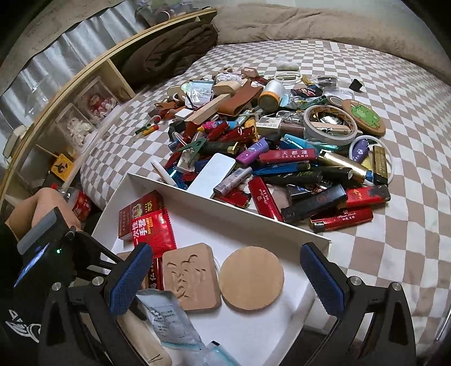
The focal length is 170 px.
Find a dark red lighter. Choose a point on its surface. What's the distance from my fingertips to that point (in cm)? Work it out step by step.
Where the fingertips would meet: pixel (228, 241), depth ≈ 12.9 cm
Dark red lighter: pixel (265, 203), depth ≈ 20.8 cm
Ahead = object depth − fingertip depth = 20.8 − 12.9 = 7.9 cm
Right of the fingertips ≈ 4.5 cm
Down from the fingertips ≈ -2.4 cm
Straight-line distance = √(ahead² + right² + down²) = √(7.9² + 4.5² + (-2.4)²) = 9.4 cm
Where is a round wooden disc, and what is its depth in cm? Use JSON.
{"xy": [251, 273], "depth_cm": 16.1}
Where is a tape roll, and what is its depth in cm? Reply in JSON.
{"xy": [310, 131], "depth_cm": 21.7}
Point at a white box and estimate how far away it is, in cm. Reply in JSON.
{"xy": [260, 337], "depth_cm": 13.6}
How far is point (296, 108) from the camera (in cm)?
29.5
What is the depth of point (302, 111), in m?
0.278
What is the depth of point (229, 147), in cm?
26.0
